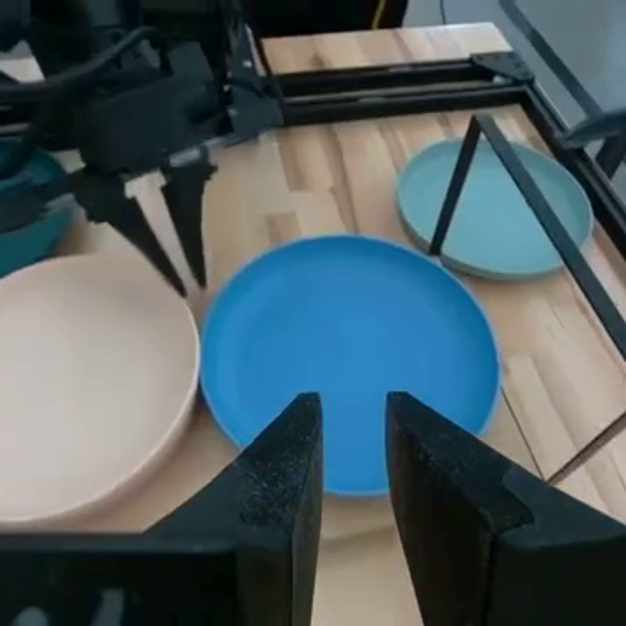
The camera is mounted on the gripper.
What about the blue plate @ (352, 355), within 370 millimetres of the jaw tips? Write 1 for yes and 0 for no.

1

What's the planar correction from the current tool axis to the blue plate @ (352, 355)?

right 22 millimetres / down 106 millimetres

